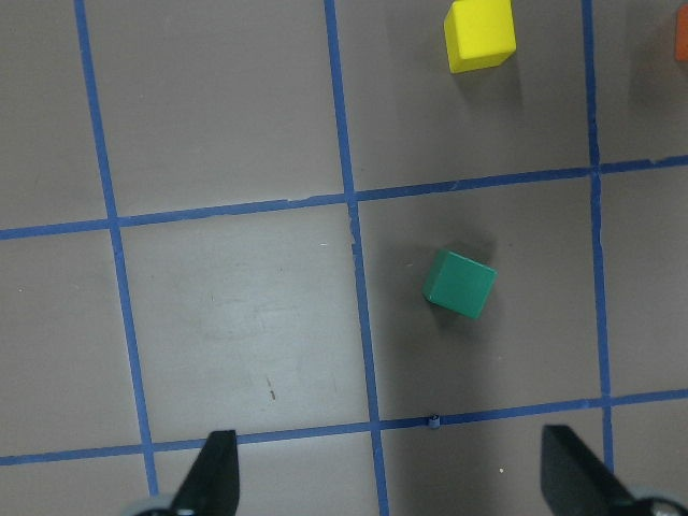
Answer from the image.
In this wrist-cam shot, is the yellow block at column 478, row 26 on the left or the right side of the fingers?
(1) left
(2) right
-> (2)
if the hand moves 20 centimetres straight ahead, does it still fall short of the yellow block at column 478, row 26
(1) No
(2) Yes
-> (2)
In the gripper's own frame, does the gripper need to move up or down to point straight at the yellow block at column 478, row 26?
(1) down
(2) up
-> (2)
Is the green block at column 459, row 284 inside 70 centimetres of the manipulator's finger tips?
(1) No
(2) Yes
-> (2)
